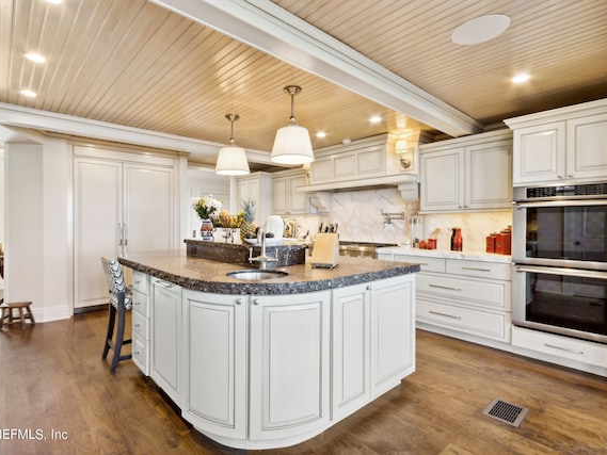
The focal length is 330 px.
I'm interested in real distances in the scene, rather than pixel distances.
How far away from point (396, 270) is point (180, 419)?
5.82 ft

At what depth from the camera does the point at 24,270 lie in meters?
4.32

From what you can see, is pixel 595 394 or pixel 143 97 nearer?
pixel 595 394

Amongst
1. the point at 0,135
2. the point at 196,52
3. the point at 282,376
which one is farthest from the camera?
the point at 0,135

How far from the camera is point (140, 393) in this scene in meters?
2.47

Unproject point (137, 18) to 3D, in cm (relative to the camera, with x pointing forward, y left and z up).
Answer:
(203, 103, 130)

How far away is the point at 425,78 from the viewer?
2917 mm

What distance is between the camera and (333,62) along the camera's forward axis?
232cm

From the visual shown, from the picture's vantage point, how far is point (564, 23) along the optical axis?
2145mm

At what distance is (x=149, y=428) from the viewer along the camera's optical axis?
2051 mm

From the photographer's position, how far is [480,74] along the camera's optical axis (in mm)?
2831

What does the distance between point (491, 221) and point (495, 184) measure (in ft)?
1.76

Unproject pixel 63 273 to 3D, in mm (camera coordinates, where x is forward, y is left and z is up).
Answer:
(4464, 3310, -632)

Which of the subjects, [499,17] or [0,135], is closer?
[499,17]

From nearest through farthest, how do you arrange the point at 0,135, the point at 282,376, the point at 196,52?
the point at 282,376, the point at 196,52, the point at 0,135

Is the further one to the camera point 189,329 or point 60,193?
point 60,193

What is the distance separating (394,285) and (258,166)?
539cm

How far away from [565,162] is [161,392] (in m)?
3.89

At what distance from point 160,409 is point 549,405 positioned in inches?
108

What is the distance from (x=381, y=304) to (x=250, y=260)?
3.22 feet

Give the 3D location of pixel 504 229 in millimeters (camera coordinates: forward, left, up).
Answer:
(3948, -2320, -25)

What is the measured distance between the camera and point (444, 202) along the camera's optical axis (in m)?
4.17

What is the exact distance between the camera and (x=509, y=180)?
143 inches
